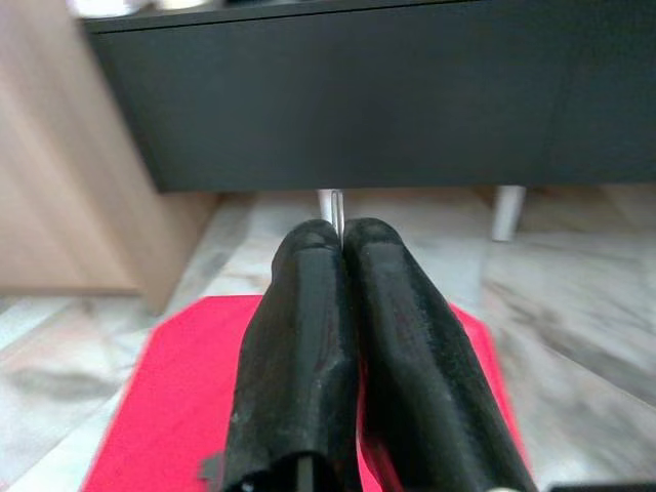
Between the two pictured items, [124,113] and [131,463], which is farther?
[124,113]

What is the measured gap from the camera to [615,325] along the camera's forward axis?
0.763m

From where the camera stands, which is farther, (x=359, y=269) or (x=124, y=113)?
(x=124, y=113)

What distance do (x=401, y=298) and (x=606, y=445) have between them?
75.2 cm

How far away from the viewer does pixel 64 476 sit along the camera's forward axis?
68.0 centimetres

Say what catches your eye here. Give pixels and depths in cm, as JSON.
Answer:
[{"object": "red seat", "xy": [173, 390], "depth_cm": 28.5}]

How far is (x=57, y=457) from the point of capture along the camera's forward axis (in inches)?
27.72

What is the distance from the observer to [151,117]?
0.775 meters

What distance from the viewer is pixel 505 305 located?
81.8 cm

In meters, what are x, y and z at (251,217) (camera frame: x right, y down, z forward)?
(-0.201, -0.068, 1.130)

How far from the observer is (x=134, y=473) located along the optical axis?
25.1 cm

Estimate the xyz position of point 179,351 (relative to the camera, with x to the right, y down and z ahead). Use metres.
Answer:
(-0.110, 0.082, 0.311)

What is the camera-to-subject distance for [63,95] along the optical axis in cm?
64.8

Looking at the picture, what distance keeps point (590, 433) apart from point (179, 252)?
870 millimetres

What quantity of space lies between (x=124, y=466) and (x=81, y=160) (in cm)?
58.6

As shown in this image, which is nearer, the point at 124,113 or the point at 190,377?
the point at 190,377

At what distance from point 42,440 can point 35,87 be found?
1.951ft

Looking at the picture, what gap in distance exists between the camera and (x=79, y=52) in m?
0.682
